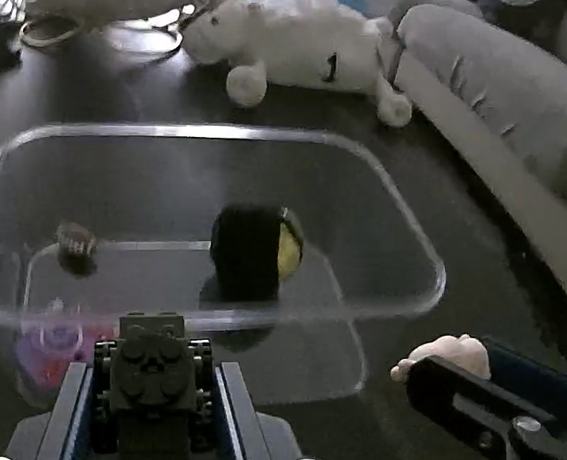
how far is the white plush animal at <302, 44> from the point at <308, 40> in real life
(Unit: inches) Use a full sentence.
The white plush animal at <302, 44> lies at a distance from the point at <308, 40> of about 0.4 in.
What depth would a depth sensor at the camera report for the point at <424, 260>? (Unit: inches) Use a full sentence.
The point at <424, 260> appears at a camera distance of 10.6 in.
